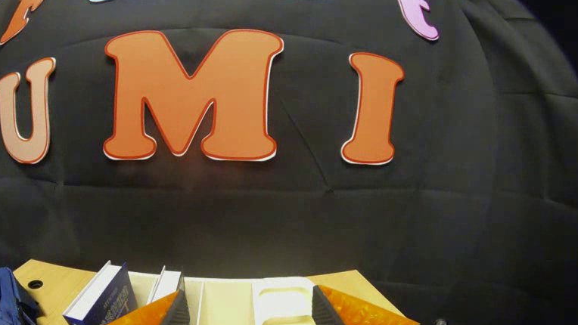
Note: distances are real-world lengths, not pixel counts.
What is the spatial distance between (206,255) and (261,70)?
19.84 inches

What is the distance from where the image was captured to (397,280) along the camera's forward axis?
697 millimetres

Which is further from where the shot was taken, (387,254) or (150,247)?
(387,254)

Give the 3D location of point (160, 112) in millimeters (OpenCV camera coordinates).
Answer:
(-244, -117, 418)

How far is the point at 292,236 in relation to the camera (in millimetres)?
577

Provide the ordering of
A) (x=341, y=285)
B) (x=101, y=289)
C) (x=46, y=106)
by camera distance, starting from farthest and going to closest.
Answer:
(x=341, y=285), (x=46, y=106), (x=101, y=289)

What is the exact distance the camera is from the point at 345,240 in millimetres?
615

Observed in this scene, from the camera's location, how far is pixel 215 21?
1.377ft

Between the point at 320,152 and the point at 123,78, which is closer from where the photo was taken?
the point at 123,78

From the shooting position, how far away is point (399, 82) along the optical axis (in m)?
0.56

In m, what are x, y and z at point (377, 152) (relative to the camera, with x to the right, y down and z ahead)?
(0.218, -0.032, 0.572)

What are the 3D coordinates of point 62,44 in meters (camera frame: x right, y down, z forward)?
(-0.497, -0.353, 0.315)

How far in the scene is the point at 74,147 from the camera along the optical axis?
380mm

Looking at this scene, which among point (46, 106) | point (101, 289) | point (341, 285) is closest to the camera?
point (101, 289)

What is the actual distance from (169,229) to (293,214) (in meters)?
0.30

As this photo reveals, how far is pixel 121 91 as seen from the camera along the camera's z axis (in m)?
0.38

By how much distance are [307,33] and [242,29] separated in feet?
0.47

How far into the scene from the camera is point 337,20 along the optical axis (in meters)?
0.50

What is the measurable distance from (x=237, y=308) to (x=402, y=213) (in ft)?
1.74

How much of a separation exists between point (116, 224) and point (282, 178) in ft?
1.37

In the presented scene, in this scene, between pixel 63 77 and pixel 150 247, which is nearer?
pixel 63 77

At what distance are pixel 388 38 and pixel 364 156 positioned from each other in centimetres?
37.7

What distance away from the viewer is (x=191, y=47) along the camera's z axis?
41.3 cm
